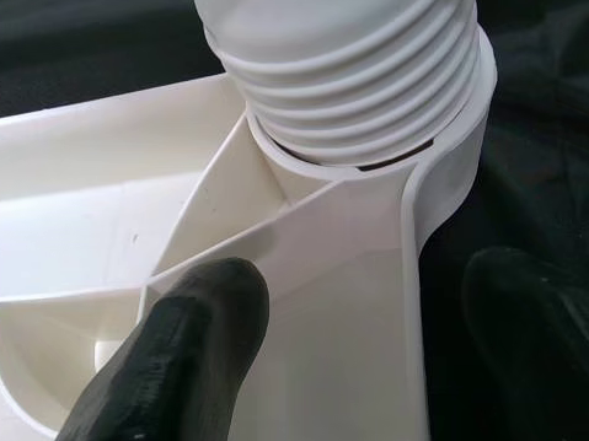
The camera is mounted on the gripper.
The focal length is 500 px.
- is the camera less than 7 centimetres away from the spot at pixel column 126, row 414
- Yes
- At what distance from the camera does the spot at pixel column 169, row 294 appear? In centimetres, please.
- Approx. 8.0 centimetres
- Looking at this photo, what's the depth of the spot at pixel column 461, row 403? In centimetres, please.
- Approx. 7.8 centimetres
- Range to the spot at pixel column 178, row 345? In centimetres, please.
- Approx. 6.4 centimetres
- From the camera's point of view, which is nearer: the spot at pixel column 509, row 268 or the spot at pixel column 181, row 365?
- The spot at pixel column 181, row 365
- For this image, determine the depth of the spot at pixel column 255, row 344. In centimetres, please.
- Approx. 9.6 centimetres
